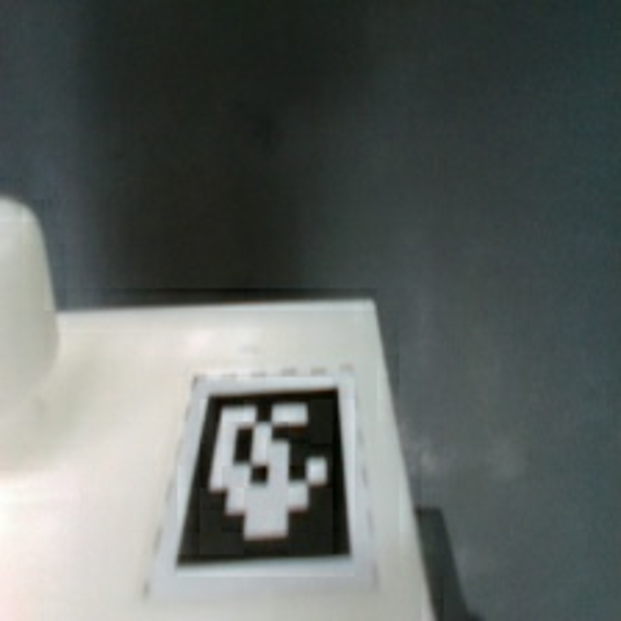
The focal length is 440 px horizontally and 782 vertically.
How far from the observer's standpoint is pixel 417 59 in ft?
0.410

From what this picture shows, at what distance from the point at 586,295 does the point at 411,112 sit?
6.7 cm

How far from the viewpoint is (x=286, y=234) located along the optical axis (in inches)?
5.37

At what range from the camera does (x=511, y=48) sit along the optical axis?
0.124 m

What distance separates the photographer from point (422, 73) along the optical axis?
126 millimetres

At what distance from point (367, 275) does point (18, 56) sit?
108 mm

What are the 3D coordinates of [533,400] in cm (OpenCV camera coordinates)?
(7.4, 1.8, 14.9)

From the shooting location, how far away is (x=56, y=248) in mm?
138

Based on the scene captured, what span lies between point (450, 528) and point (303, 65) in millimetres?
106

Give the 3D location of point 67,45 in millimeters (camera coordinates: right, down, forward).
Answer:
(-70, -41, 124)

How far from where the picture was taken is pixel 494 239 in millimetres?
137

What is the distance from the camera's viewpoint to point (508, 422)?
0.151 metres

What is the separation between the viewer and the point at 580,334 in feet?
0.471

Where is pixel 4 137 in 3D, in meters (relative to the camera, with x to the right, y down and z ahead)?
(-0.092, -0.028, 0.130)

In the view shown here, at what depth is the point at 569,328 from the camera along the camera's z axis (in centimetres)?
14.3

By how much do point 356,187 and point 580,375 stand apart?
0.084m

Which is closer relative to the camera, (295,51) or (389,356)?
(295,51)

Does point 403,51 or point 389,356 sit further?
point 389,356

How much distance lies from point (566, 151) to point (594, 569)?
0.094 m

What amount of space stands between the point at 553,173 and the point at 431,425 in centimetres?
5.9
